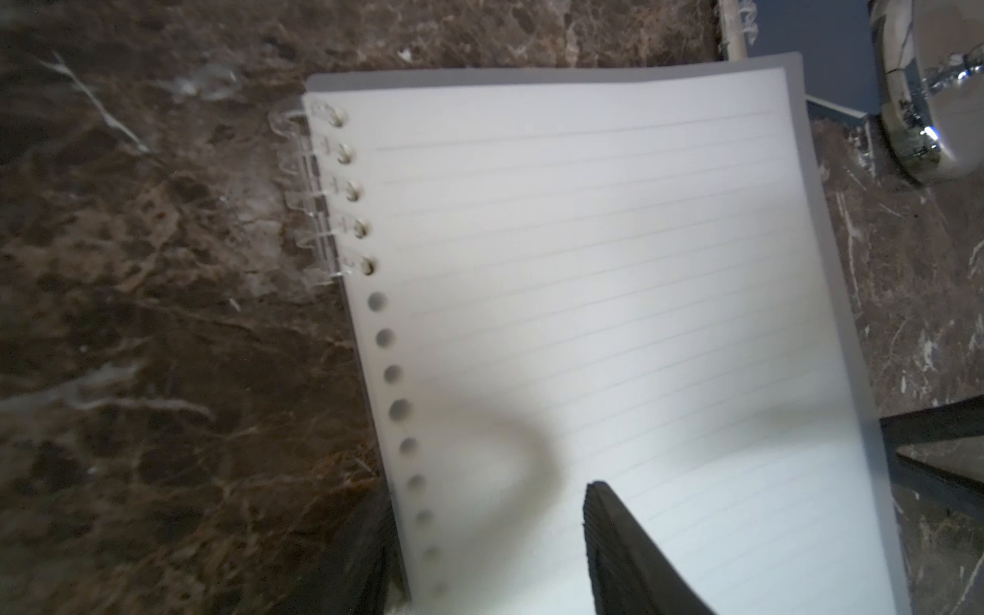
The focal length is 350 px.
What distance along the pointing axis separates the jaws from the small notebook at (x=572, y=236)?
about 1.9 in

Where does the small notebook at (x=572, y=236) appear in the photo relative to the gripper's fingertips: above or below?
above

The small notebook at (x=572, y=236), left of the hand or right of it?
right

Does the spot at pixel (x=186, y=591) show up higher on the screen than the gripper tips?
no

